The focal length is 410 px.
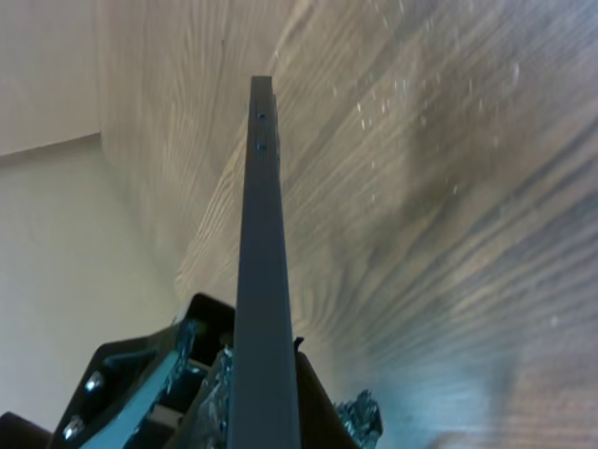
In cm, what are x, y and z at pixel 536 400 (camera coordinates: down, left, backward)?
(10.3, -13.8, -24.2)

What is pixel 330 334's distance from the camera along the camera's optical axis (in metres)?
0.401

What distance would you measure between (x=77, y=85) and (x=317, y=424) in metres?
0.831

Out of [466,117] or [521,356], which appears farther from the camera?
[521,356]

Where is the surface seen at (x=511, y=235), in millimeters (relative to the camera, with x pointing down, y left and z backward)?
(5, -110, -216)

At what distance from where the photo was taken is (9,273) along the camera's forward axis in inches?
30.85

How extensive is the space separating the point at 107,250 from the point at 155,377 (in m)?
0.827

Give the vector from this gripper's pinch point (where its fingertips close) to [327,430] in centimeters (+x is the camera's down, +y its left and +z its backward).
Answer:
(-0.4, -1.0, 3.5)

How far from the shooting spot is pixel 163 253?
2.659 ft

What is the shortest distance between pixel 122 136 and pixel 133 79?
0.189 meters

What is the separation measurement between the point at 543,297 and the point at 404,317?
0.108 metres

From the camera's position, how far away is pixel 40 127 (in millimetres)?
764

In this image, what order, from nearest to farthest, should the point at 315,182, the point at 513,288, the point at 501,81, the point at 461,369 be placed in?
the point at 501,81 → the point at 513,288 → the point at 461,369 → the point at 315,182

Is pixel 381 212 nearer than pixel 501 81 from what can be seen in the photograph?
No

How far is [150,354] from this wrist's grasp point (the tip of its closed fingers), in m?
0.092

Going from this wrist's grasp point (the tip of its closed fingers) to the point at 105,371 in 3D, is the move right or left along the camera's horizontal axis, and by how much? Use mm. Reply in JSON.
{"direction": "left", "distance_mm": 82}

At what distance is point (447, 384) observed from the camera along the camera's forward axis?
29.7cm

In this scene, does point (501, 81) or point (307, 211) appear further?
point (307, 211)

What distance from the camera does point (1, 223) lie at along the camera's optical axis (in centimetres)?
80.4

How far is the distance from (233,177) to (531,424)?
0.333 meters

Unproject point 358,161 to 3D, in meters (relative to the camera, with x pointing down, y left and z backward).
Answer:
(-0.044, -0.040, -0.283)

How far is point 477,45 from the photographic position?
19.3 centimetres

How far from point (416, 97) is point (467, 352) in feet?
0.544

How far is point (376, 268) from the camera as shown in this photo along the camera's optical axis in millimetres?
311

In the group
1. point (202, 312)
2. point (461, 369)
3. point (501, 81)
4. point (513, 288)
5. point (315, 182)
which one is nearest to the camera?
point (501, 81)

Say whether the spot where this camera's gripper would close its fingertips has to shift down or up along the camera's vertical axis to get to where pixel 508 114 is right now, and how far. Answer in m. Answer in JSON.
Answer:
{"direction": "up", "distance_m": 0.086}

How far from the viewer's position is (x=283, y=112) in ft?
1.078
